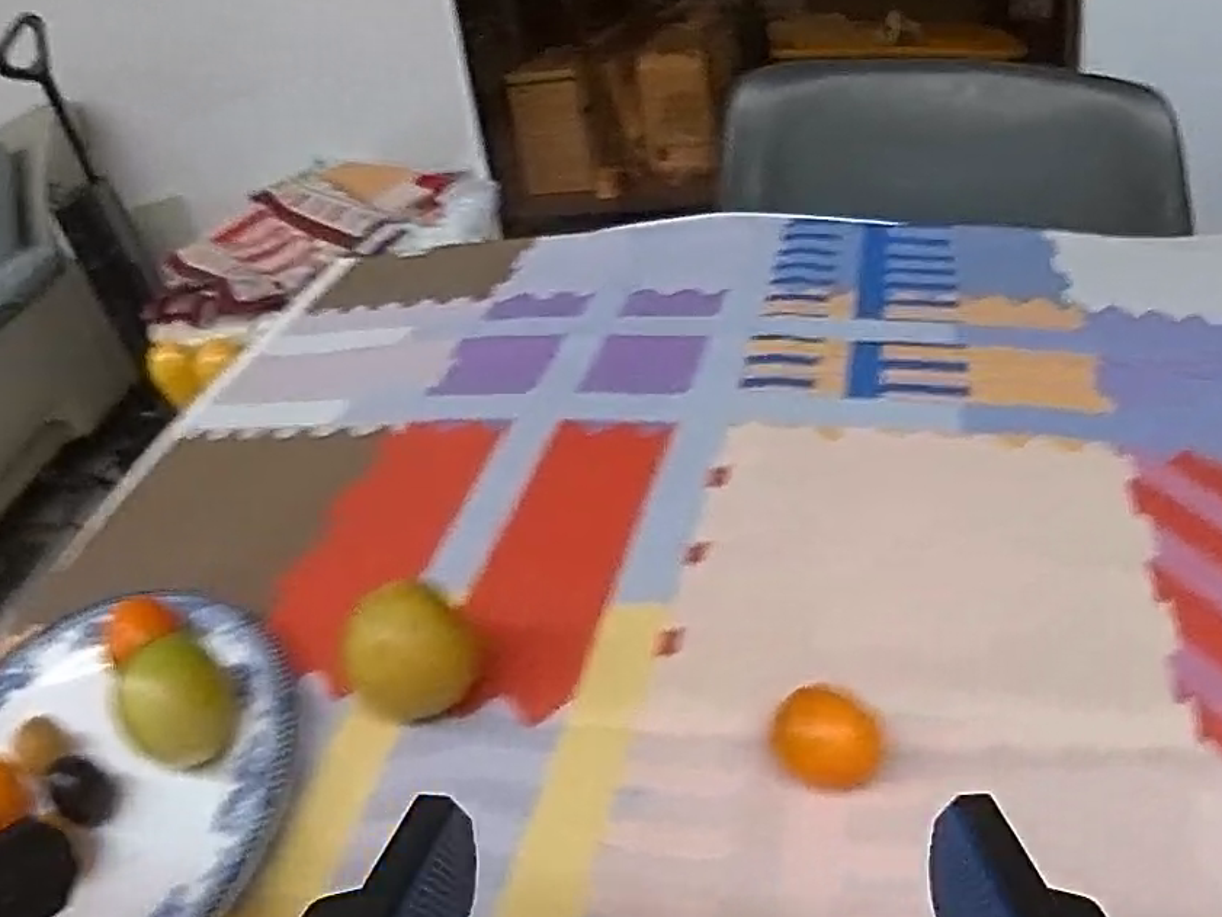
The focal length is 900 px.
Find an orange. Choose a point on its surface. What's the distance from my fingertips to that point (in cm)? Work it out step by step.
Where the fingertips would meet: pixel (710, 818), depth ≈ 12.9 cm
Orange: pixel (821, 733), depth ≈ 26.3 cm
Forward = object depth - fingertip depth = 26.3 - 12.9 = 13.4 cm
Right of the fingertips ≈ 3.4 cm
Down from the fingertips ≈ 1.2 cm
Distance = √(forward² + right² + down²) = √(13.4² + 3.4² + 1.2²) = 13.9 cm
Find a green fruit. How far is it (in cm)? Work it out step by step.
Position in the image: (410, 654)
Opposite edges: (360, 602), (455, 704)
Span in pixels = √((455 - 360)² + (704 - 602)²) = 139 px
True span ≈ 4.8 cm
Distance = focal length × true span / span in pixels = 900 × 4.8 / 139 = 31.1 cm
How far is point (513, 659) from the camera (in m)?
0.330
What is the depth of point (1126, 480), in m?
0.371
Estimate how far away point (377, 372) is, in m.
0.510
